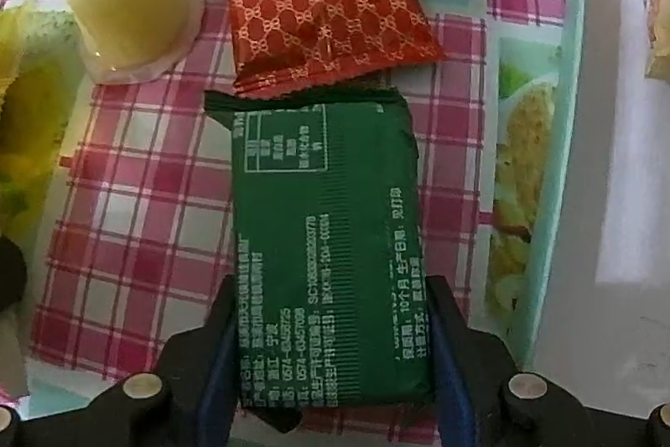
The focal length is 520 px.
<question>Can you estimate how wide the green snack pack at pixel (329, 279) actually is? Round it. Don't use digits.</question>
<answer>four centimetres</answer>
<question>How far is the green snack pack at pixel (329, 279) from me, looking through this camera? Round it. Don't use digits.</question>
<answer>ten centimetres</answer>
